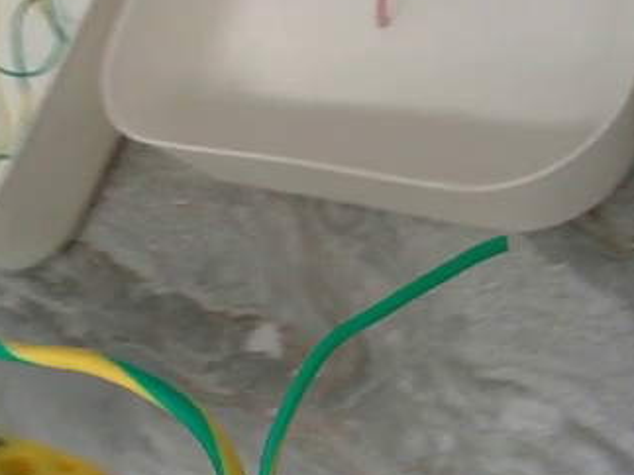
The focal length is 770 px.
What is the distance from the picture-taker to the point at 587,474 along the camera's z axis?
0.307 m

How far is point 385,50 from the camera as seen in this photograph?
408 mm

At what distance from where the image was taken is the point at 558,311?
1.089 feet

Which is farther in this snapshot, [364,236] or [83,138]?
[83,138]

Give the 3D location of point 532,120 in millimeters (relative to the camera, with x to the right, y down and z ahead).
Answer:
(97, -53, 360)

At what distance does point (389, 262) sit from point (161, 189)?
0.155 metres

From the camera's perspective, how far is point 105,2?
1.374 ft

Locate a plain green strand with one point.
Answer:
(368,318)

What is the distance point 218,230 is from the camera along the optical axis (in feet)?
1.390

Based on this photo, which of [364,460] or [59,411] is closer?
[364,460]

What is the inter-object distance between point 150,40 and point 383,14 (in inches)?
4.94

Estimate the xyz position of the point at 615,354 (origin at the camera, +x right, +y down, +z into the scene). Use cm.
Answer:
(11.9, 4.7, 31.7)

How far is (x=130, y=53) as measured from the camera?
1.313 ft

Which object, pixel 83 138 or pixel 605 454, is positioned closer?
pixel 605 454

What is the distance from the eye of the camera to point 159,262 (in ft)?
1.428

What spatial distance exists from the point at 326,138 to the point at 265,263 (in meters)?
0.073

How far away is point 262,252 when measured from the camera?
0.406 meters

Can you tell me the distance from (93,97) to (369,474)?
10.12 inches
